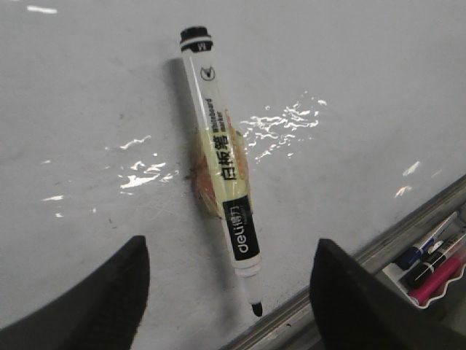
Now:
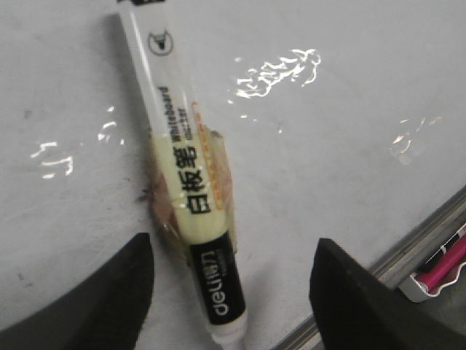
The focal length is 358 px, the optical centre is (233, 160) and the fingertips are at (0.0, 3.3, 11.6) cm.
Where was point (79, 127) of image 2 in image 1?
[150, 127]
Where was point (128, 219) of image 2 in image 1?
[178, 191]
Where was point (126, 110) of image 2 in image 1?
[179, 118]
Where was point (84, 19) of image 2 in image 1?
[157, 61]
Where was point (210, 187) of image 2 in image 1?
[236, 163]
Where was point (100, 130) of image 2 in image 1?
[163, 130]
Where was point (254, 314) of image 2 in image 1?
[265, 274]
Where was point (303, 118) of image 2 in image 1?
[299, 134]
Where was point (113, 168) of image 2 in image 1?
[170, 155]
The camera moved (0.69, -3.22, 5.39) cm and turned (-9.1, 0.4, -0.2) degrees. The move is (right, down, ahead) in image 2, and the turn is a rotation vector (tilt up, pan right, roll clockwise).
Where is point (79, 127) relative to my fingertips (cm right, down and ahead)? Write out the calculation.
In image 1: (150, 127)
Lens distortion: small
With the camera's turn undone = (150, 127) rotated by (9.1, -0.4, 0.2) degrees = (145, 68)
Disparity in x = 145 − 79 = 66 px
Pixels from centre = 145 − 233 = -88 px
Depth = (focal length × move right − pixels from centre × move ahead) ÷ disparity = (358 × 0.69 − (-88) × 5.39) ÷ 66 = (247.02 − (-474.32)) ÷ 66 = 721.34 ÷ 66 = 10.9 cm
Right of the camera = (x − centre x) × depth ÷ focal length = (79 − 233) × 10.9 ÷ 358 = -4.7 cm
Down from the camera = (y − centre y) × depth ÷ focal length = (127 − 160) × 10.9 ÷ 358 = -1.0 cm
Offset = (right, down, depth) − fingertips = (-4.7, -1.0, 10.9) − (0.0, 3.3, 11.6) = (-4.7, -4.3, -0.7) cm
Between the fingers? no
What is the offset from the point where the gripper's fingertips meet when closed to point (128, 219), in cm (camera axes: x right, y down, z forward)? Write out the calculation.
In image 1: (178, 191)
Lens distortion: small
With the camera's turn undone = (178, 191) rotated by (9.1, -0.4, 0.2) degrees = (175, 134)
Disparity in y = 134 − 219 = -85 px
Pixels from centre = 134 − 160 = -26 px
Depth = (focal length × move down − pixels from centre × move ahead) ÷ disparity = (358 × (-3.22) − (-26) × 5.39) ÷ (-85) = (-1152.76 − (-140.14)) ÷ (-85) = -1012.62 ÷ (-85) = 11.9 cm
Right of the camera = (x − centre x) × depth ÷ focal length = (128 − 233) × 11.9 ÷ 358 = -3.5 cm
Down from the camera = (y − centre y) × depth ÷ focal length = (219 − 160) × 11.9 ÷ 358 = 2.0 cm
Offset = (right, down, depth) − fingertips = (-3.5, 2.0, 11.9) − (0.0, 3.3, 11.6) = (-3.5, -1.3, 0.3) cm
Between the fingers? maybe
